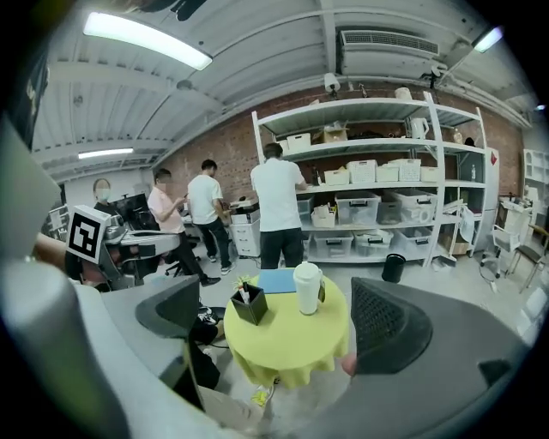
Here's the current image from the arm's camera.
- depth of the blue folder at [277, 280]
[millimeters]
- 612 mm
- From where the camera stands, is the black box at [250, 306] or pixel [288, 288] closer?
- the black box at [250, 306]
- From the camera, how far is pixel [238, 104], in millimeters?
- 1754 mm
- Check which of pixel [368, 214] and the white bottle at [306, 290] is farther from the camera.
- pixel [368, 214]
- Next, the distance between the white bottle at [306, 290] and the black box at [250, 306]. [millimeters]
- 193 mm
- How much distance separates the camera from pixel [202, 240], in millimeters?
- 2967 mm
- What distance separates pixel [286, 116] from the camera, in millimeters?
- 1164 mm
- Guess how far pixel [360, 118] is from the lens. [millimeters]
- 1260 mm
